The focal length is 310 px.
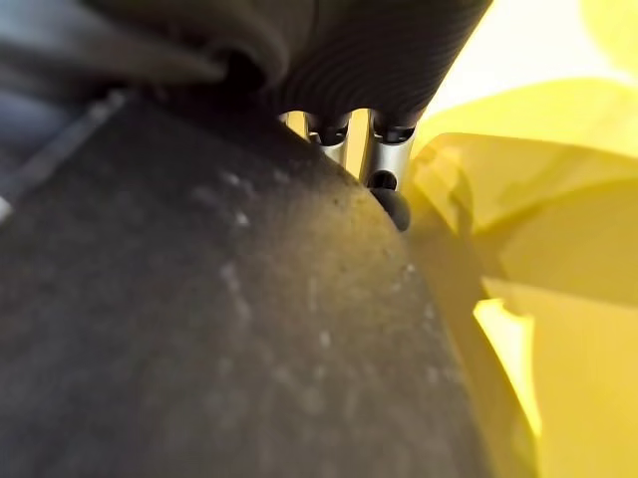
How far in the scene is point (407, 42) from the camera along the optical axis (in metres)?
0.062

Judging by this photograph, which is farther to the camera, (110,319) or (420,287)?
(420,287)

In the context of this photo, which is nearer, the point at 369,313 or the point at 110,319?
the point at 110,319

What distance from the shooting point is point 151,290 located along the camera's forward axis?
4.0cm

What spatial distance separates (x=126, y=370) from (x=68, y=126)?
0.116 feet

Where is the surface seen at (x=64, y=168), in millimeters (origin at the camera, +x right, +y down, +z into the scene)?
(-31, -11, 41)

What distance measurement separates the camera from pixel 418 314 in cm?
6.5

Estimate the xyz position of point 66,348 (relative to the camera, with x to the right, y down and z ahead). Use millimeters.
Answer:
(-25, 10, 33)

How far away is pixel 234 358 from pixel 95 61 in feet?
0.143

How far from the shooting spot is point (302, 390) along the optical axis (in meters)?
0.043

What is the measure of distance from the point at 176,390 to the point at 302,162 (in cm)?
4.8

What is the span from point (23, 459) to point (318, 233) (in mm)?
48

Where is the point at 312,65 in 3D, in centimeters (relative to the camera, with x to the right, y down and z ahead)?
(0.2, -3.8, 6.4)

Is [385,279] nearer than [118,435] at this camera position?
No

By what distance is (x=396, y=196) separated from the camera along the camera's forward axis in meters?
0.108

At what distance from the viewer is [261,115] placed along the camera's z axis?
0.066 metres

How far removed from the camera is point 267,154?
61 millimetres

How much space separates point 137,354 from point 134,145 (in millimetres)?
31

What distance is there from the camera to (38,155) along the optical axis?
4.2cm

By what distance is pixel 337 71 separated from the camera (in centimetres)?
6.8

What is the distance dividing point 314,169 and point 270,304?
0.109 feet
